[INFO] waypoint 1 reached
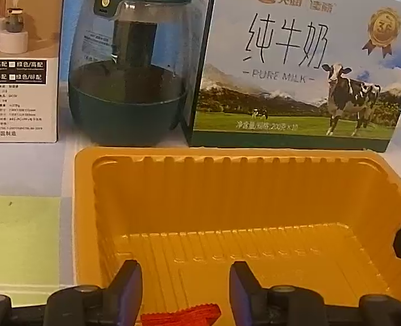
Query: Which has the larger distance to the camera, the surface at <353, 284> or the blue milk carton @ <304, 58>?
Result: The blue milk carton @ <304, 58>.
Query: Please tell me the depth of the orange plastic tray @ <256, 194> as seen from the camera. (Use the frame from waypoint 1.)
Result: 0.344 meters.
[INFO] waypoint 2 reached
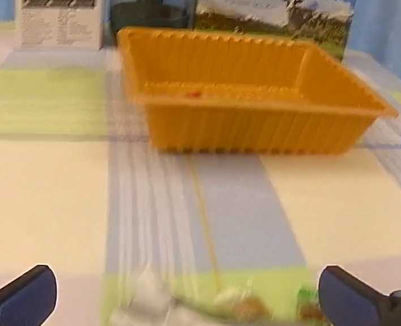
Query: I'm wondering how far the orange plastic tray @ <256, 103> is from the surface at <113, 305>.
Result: 0.208 meters.
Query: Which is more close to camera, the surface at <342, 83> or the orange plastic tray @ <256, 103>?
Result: The orange plastic tray @ <256, 103>.
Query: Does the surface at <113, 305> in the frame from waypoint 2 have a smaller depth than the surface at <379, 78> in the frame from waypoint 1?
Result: Yes.
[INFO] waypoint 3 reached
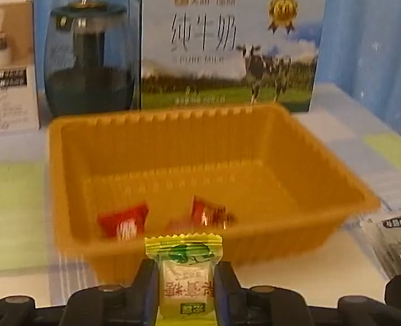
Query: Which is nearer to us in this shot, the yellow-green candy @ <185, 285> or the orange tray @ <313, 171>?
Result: The yellow-green candy.
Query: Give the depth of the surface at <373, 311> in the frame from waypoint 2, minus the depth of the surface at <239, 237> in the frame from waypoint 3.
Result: -0.216 meters.
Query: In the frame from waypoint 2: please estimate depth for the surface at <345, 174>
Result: 0.421 meters.
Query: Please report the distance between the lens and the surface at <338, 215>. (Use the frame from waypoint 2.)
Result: 0.360 meters.
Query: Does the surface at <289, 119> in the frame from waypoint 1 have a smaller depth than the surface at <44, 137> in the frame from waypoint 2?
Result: No.
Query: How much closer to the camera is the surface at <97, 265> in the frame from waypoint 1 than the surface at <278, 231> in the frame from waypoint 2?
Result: 0.119 meters.
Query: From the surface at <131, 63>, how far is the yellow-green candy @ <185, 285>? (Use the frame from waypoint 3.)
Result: 0.467 meters.
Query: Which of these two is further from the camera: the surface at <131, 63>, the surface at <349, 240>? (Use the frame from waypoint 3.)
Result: The surface at <131, 63>.
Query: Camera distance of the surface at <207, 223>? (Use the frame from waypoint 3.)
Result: 0.381 meters.
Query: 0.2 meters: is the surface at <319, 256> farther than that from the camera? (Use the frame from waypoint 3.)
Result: Yes.
